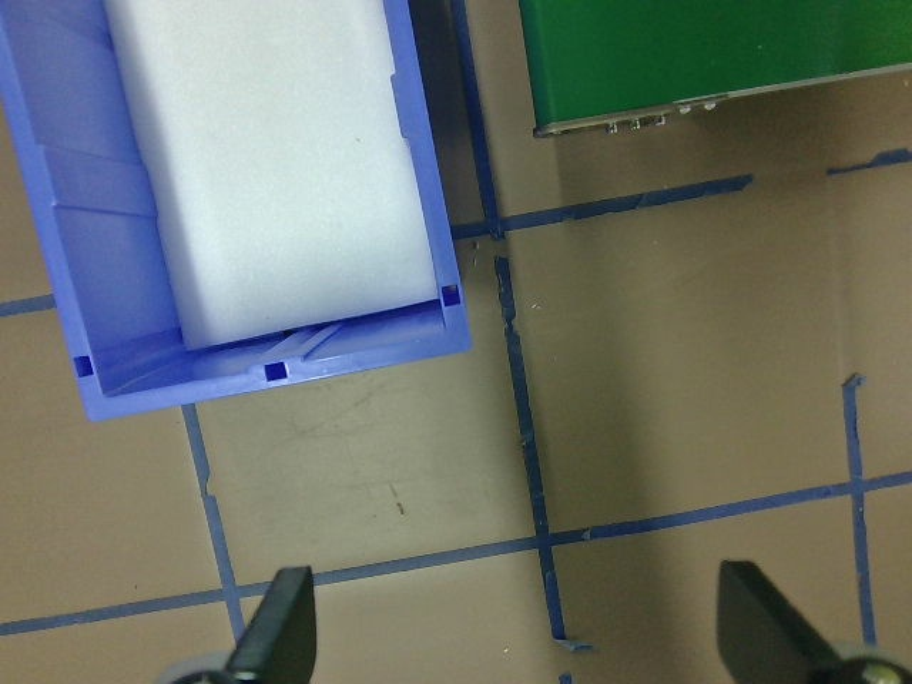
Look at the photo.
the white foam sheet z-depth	41.9cm
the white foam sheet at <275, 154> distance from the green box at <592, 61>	20.1cm
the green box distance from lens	37.6cm
